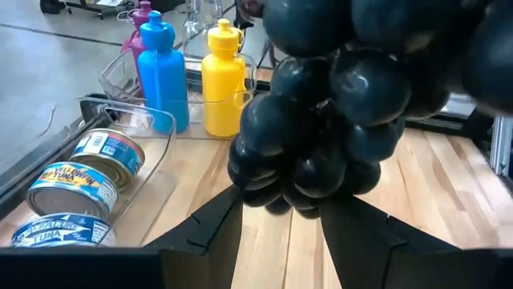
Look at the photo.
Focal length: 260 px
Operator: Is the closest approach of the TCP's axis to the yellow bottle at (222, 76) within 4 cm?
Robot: No.
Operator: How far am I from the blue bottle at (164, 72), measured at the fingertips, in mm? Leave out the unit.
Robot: 360
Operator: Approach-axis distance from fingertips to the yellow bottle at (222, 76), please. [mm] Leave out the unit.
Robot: 324
